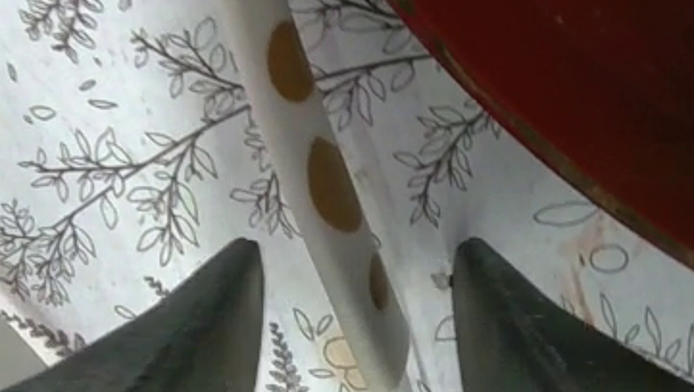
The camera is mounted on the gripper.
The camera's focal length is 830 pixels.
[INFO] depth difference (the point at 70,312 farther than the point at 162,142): 2.5 cm
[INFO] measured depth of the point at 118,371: 8.8 cm
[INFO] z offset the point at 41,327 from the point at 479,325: 7.8 cm
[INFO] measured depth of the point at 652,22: 12.3 cm
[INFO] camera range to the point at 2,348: 17.7 cm
